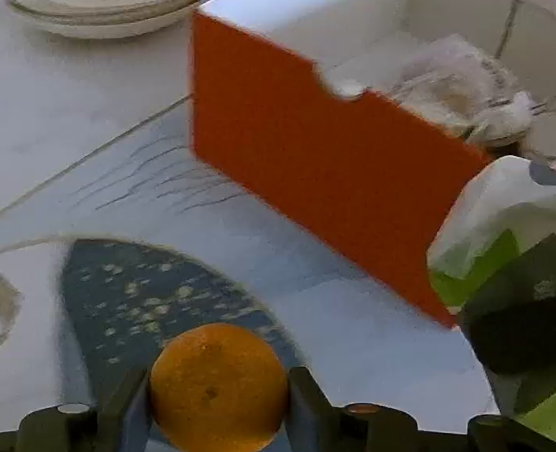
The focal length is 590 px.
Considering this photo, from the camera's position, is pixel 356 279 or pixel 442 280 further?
pixel 356 279

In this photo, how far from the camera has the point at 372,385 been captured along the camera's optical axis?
290 millimetres

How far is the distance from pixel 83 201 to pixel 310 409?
27.7cm

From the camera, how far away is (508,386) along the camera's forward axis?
0.480 feet

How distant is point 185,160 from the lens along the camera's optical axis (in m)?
0.392

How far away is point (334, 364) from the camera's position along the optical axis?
0.297 meters

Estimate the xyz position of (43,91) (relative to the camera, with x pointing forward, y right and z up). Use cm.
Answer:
(43.3, -18.3, 10.8)

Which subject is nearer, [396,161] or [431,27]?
[396,161]

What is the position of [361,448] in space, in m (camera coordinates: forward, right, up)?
(0.103, 0.016, -0.041)

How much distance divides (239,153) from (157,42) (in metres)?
0.193

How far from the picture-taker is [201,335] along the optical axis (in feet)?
0.474

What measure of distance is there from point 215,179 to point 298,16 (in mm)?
134

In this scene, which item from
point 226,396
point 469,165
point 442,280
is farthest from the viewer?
point 469,165

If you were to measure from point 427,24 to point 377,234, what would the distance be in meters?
0.300

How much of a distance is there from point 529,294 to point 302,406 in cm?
6.6

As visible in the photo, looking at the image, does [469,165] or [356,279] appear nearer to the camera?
[469,165]

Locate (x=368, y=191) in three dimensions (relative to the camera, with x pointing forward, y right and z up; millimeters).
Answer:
(305, 47, 18)

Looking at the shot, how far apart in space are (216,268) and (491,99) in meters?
0.245

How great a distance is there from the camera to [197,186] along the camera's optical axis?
0.375 m

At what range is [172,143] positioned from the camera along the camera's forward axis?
40.1 cm

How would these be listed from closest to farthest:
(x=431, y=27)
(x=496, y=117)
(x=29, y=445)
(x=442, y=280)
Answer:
(x=29, y=445), (x=442, y=280), (x=496, y=117), (x=431, y=27)

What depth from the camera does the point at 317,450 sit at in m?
0.105

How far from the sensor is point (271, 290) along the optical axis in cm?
32.6
